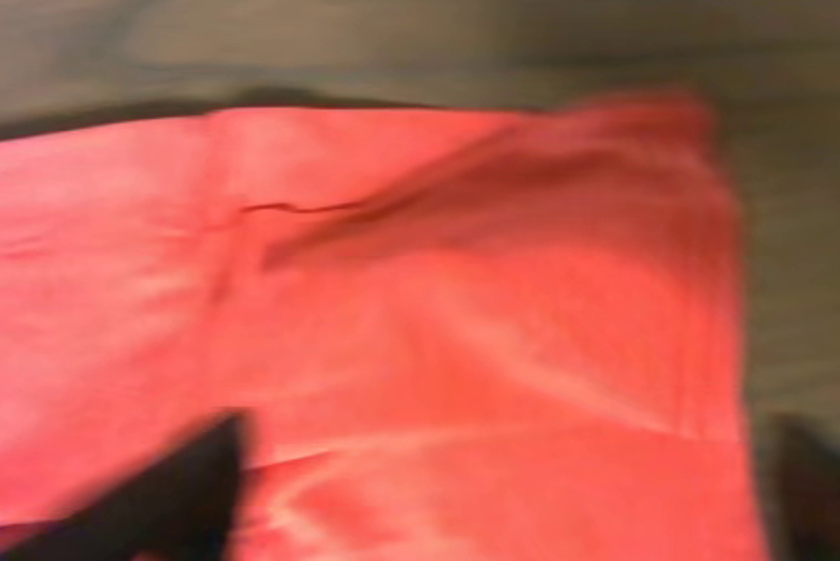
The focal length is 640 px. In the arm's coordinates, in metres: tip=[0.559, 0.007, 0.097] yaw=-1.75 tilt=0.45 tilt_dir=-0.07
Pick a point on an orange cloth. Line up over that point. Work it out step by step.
Orange cloth: pixel (430, 280)
Where the gripper would land: (528, 350)
Error right in the image ≈ -0.030 m
Error up in the image ≈ 0.022 m
Image right, in the arm's axes = (cos(yaw), sin(yaw)) = (cos(-1.75), sin(-1.75)) = (-0.178, -0.984)
Image up, in the arm's axes = (-sin(yaw), cos(yaw)) = (0.984, -0.178)
Move = error right · image right + error up · image up = -0.030 · (-0.178, -0.984) + 0.022 · (0.984, -0.178) = (0.027, 0.026) m
Target = tip + move = (0.559, 0.007) + (0.027, 0.026) = (0.586, 0.033) m
Length of the move = √(0.027² + 0.026²) = 0.037 m
Lined up to begin with (within 0.02 m)? 0.037 ≥ 0.02, so no
